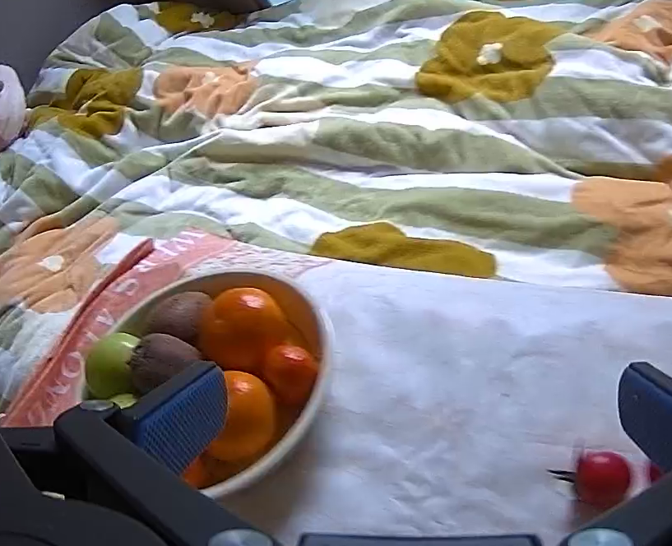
Q1. I'd like the distance from the camera to the spot at pixel (112, 235). Give it in centimetres. A rough figure will do. Digits only.
A1. 100

Q2. How far off is the spot at pixel (444, 29) from whoever took this picture? Give it in centimetres. A rough figure will do. Digits only.
A2. 106

Q3. Could you check if the spot at pixel (293, 375) is closer to the camera than 21 cm? Yes or no?
A3. no

Q4. For this image, determine the depth of the spot at pixel (478, 280). Give it in centimetres. A rough figure will do. Digits only.
A4. 46

Q5. How far is the spot at pixel (502, 188) away from the spot at pixel (478, 280)? Give it in centimetres. A rough figure will do. Digits only.
A5. 34

Q6. which is deeper the spot at pixel (148, 414) or the spot at pixel (170, 273)
A6. spot at pixel (170, 273)

Q7. Find the depth of the spot at pixel (502, 188). Give it in centimetres. A rough figure will do. Digits only.
A7. 77

